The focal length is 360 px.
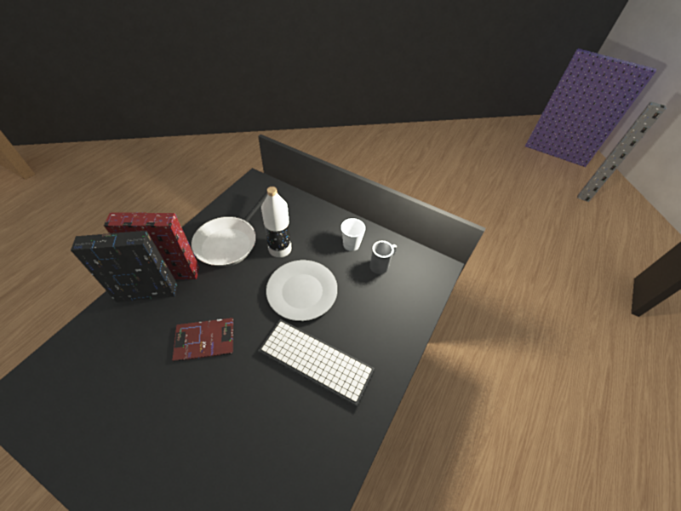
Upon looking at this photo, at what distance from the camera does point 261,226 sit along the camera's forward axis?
1491mm

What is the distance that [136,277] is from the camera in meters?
1.15

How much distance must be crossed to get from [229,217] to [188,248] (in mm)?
260

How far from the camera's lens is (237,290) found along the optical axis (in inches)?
51.14

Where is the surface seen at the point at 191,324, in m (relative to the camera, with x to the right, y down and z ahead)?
(-0.501, 0.233, 1.200)

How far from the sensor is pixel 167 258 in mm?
1214

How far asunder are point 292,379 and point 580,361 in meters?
1.94

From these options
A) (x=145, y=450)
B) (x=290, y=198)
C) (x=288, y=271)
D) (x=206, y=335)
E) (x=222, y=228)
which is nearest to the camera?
(x=145, y=450)

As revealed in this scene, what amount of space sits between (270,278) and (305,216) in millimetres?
351

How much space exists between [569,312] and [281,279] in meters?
2.05

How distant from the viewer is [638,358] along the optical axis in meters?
2.20

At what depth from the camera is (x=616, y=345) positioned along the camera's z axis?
7.376 feet

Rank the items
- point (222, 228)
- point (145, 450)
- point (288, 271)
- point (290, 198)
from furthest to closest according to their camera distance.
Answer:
1. point (290, 198)
2. point (222, 228)
3. point (288, 271)
4. point (145, 450)

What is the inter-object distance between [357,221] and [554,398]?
1.61m

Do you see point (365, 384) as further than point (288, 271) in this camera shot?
No

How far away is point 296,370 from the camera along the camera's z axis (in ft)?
3.67

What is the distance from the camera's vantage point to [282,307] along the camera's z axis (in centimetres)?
125.2

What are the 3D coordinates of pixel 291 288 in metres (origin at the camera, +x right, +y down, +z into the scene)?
(-0.180, 0.120, 1.312)

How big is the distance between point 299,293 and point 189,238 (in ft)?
1.70

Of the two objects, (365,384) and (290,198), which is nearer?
(365,384)

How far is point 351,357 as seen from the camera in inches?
45.43

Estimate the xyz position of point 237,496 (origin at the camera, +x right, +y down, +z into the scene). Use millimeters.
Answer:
(-268, 625, 926)
